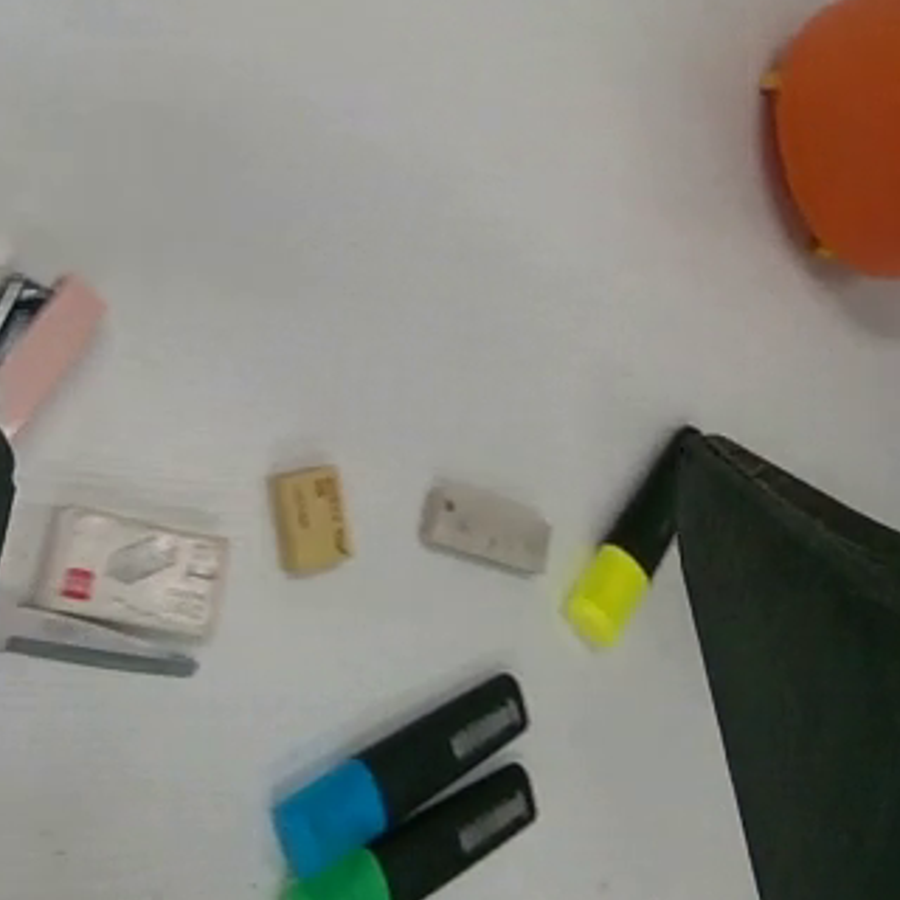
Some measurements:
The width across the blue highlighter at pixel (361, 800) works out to 2.6cm.
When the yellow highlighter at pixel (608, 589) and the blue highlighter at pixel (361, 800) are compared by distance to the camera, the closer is the blue highlighter.
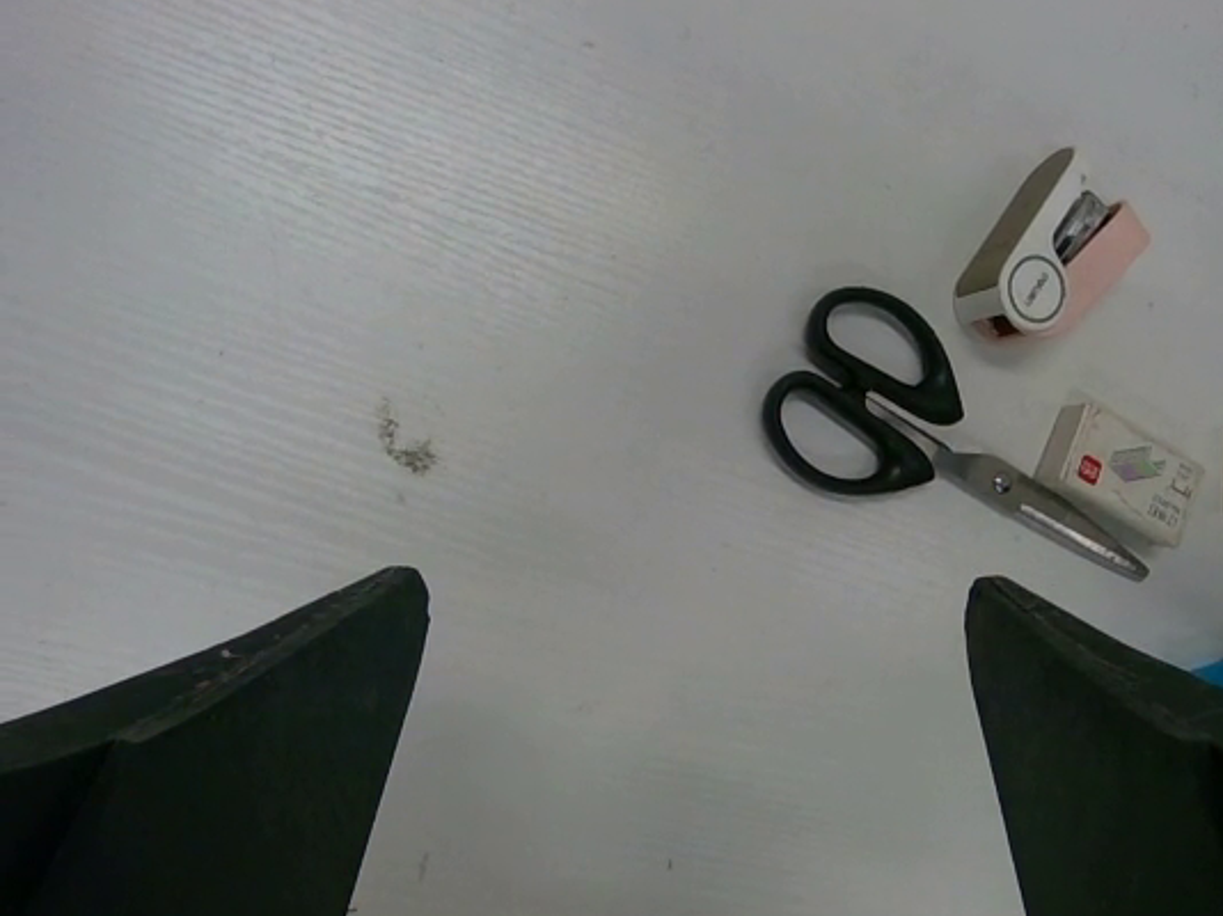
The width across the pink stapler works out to 4.1cm.
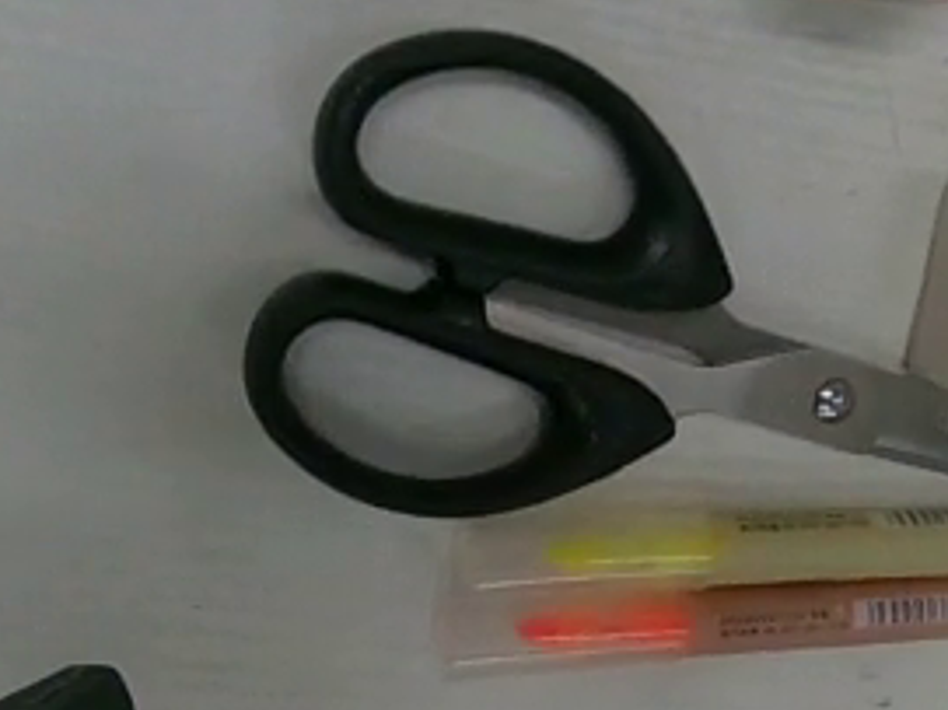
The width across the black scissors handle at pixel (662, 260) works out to 3.0cm.
